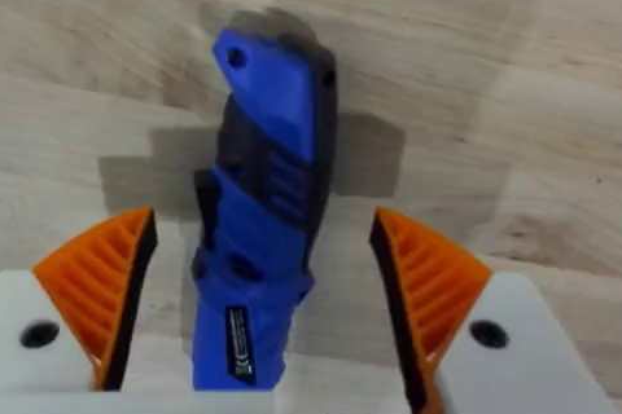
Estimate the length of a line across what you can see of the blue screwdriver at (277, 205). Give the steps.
Actual size ~ 5.4 cm
Endpoints: (197, 195), (323, 212)
Size in the image = sqrt((323 - 197)**2 + (212 - 195)**2) = 127 px
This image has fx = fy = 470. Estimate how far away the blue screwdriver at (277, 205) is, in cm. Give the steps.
Distance from the camera = focal length * actual size / size in the image = 470 * 5.4 / 127 = 20.0 cm
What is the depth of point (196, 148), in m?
0.222
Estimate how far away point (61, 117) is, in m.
0.214
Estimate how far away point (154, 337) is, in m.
0.283
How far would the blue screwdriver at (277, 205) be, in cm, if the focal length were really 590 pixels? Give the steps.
Distance from the camera = focal length * actual size / size in the image = 590 * 5.4 / 127 = 25.1 cm
